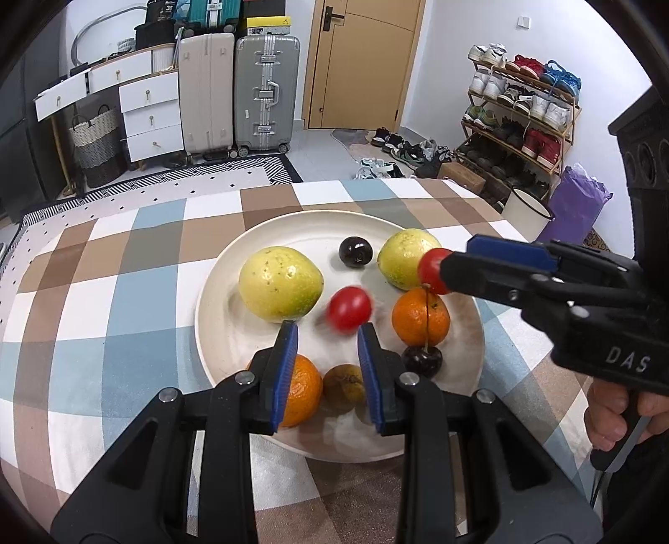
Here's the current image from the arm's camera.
The distance between the lens and the dark plum near (356, 252) is 20.4cm.
The dark plum near (356, 252) and the cream round plate near (292, 222) are 6.0cm apart.
Looking through the camera, the surface at (334, 80) is about 162.8cm away.
From the surface at (231, 142) to the surface at (241, 354) it is 145.1cm.
The camera is separated from the blurred small red tomato near (349, 309) by 15.7cm.
In the comparison between the surface at (202, 152) and the cream round plate near (292, 222), the closer to the camera is the cream round plate near (292, 222).
The surface at (306, 351) has a depth from the camera of 15.9cm.
The surface at (432, 196) appears at a camera distance of 34.4cm.
